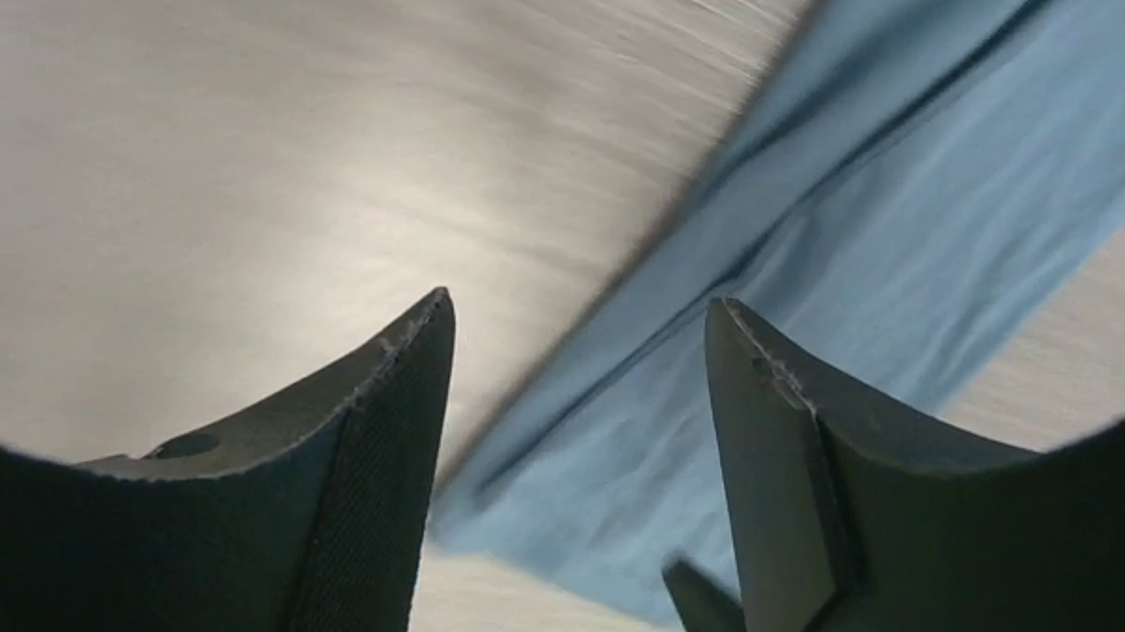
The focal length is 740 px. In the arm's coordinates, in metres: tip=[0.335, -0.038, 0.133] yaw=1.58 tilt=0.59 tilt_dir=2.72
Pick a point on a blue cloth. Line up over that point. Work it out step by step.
Blue cloth: pixel (985, 98)
Spot straight below the gripper: (493, 150)
Error right in the picture: about 0.205 m
Error up in the picture: about 0.011 m
Picture right, in the arm's axes = (cos(yaw), sin(yaw)) = (cos(1.58), sin(1.58)) = (-0.009, 1.000)
Picture up, in the arm's axes = (-sin(yaw), cos(yaw)) = (-1.000, -0.009)
Move = error right * picture right + error up * picture up = 0.205 * (-0.009, 1.000) + 0.011 * (-1.000, -0.009) = (-0.013, 0.205) m
New position = tip + move = (0.335, -0.038) + (-0.013, 0.205) = (0.322, 0.167) m
Distance to move = sqrt((-0.013)^2 + 0.205^2) = 0.205 m
Already lined up (within 0.02 m)? 0.205 >= 0.02, so no
